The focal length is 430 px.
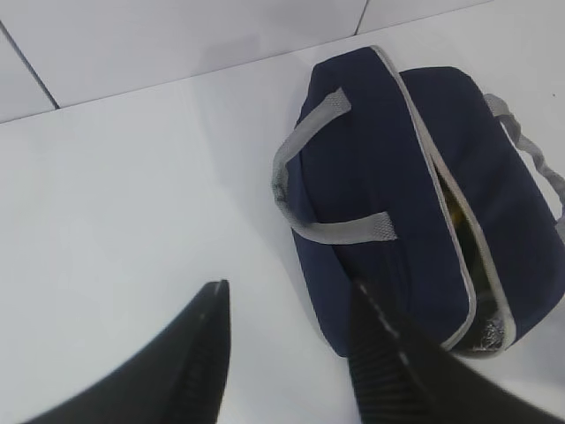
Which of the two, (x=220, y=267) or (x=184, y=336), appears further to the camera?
(x=220, y=267)

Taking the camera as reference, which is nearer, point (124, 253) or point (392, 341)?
point (392, 341)

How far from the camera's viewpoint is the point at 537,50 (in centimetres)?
62.8

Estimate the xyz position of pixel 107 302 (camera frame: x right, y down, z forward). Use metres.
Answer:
(-0.181, 0.108, 0.452)

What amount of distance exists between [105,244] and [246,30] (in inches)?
11.32

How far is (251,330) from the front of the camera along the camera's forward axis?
1.493ft

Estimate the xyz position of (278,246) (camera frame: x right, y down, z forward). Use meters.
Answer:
(-0.005, 0.054, 0.489)

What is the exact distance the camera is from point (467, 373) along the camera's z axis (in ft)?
0.249

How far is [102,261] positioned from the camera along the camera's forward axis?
466mm

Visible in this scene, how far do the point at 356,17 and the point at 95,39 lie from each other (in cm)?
31.5

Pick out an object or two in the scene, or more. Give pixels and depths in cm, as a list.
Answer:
- bag (380, 177): 27.5 cm

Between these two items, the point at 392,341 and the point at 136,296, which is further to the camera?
the point at 136,296

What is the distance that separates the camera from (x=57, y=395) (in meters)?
0.419

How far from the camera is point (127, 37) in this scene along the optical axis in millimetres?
444

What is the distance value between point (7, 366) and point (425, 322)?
0.394 metres

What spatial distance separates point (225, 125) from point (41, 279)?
26.2cm

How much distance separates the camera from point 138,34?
44.7 cm

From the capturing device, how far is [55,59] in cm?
43.5
